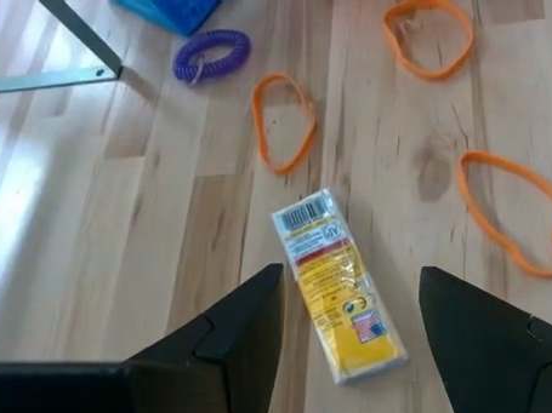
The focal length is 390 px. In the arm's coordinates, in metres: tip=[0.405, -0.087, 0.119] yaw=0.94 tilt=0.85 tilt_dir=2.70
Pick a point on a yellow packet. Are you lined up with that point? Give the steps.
Yellow packet: at (352, 321)
Spot straight below the gripper: (377, 345)
Error right in the picture: about -0.010 m
Error up in the picture: about 0.011 m
Picture right, in the arm's axes = (cos(yaw), sin(yaw)) = (cos(0.94), sin(0.94)) = (0.590, 0.808)
Picture up, in the arm's axes = (-sin(yaw), cos(yaw)) = (-0.808, 0.590)
Move = error right * picture right + error up * picture up = -0.010 * (0.590, 0.808) + 0.011 * (-0.808, 0.590) = (-0.015, -0.002) m
New position = tip + move = (0.405, -0.087) + (-0.015, -0.002) = (0.390, -0.089) m
Length of the move = sqrt((-0.015)^2 + (-0.002)^2) = 0.015 m
Lined up (within 0.02 m)? 0.015 < 0.02, so yes
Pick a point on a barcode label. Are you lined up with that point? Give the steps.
Barcode label: at (297, 217)
Spot straight below the gripper: (377, 345)
Error right in the picture: about -0.037 m
Error up in the picture: about 0.068 m
Picture right, in the arm's axes = (cos(yaw), sin(yaw)) = (cos(0.94), sin(0.94)) = (0.590, 0.808)
Picture up, in the arm's axes = (-sin(yaw), cos(yaw)) = (-0.808, 0.590)
Move = error right * picture right + error up * picture up = -0.037 * (0.590, 0.808) + 0.068 * (-0.808, 0.590) = (-0.077, 0.010) m
New position = tip + move = (0.405, -0.087) + (-0.077, 0.010) = (0.328, -0.077) m
Length of the move = sqrt((-0.077)^2 + 0.010^2) = 0.078 m
Lined up (within 0.02 m)? 0.078 >= 0.02, so no
